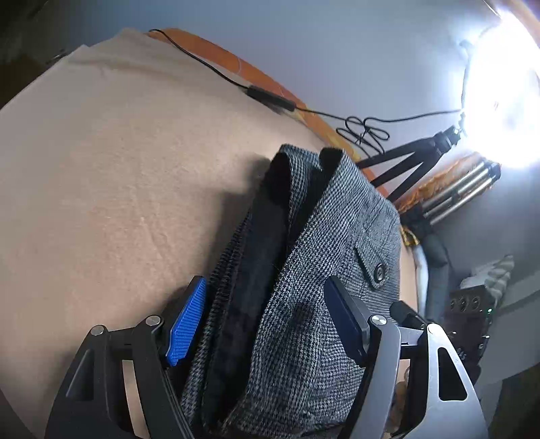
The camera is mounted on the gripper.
Between the folded pants at (304, 270) and pixel (410, 105), which is at greater depth? If it isn't there, say can't see it.
Answer: pixel (410, 105)
Looking at this photo, what's the depth of the tabletop at (118, 169) in inches? No need to be exact. If it isn't there, say can't see it.
Answer: 4
Check whether the distance from the camera to pixel (403, 224) exceeds 9in.
Answer: Yes.
ok so pixel (426, 128) and pixel (187, 92), which one is further away from the camera in this shot
Answer: pixel (426, 128)
